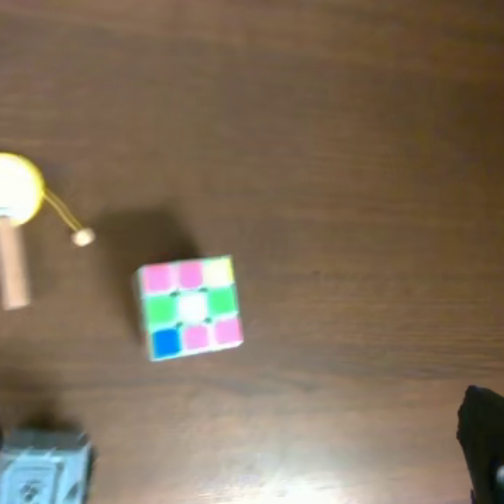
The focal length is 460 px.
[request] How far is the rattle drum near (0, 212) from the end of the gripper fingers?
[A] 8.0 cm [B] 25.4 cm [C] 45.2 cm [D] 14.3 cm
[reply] [B] 25.4 cm
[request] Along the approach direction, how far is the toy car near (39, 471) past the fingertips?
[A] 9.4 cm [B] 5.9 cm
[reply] [A] 9.4 cm
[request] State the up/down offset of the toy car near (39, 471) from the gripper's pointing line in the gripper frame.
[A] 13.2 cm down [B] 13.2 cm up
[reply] [A] 13.2 cm down
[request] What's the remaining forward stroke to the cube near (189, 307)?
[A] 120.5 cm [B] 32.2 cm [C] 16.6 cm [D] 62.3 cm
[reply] [C] 16.6 cm
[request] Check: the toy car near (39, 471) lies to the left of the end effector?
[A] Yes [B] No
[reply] [A] Yes
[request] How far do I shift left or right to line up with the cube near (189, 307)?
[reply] 1.8 cm to the left.
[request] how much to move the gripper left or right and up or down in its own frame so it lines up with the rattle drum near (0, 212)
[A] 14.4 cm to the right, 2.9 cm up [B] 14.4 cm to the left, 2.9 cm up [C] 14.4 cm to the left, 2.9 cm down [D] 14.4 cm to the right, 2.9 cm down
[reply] [C] 14.4 cm to the left, 2.9 cm down
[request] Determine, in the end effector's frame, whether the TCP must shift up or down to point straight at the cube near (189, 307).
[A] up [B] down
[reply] [B] down
